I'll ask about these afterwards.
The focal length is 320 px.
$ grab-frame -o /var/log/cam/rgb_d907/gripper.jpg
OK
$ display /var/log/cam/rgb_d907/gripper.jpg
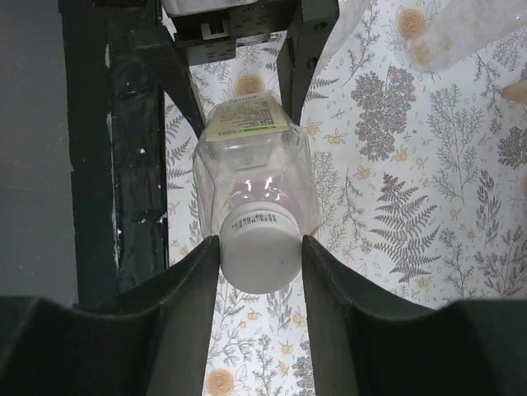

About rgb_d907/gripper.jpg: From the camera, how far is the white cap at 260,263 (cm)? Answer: Around 15 centimeters.
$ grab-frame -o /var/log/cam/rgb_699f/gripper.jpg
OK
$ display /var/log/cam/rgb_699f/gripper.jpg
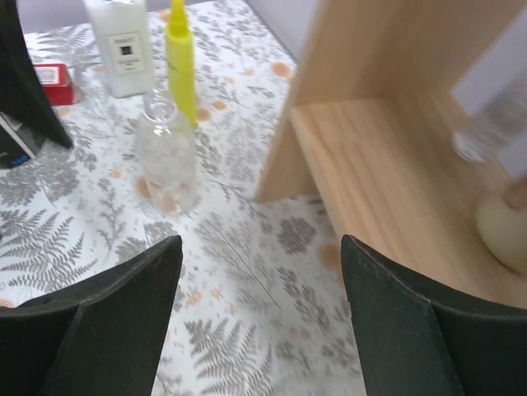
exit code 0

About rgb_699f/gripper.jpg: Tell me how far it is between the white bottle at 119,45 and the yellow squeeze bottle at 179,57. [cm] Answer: My estimate is 12 centimeters.
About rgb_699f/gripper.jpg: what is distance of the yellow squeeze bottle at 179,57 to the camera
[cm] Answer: Its depth is about 41 centimeters.
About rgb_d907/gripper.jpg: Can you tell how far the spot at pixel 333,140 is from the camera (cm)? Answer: 44 centimeters from the camera.
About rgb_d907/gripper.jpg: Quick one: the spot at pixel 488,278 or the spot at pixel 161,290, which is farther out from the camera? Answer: The more distant is the spot at pixel 488,278.
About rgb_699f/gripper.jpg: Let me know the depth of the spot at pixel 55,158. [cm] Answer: Around 47 centimeters.
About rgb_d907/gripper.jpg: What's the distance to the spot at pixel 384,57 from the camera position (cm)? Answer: Its depth is about 44 centimeters.
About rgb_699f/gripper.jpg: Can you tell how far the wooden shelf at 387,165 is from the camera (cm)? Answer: That's 30 centimeters.
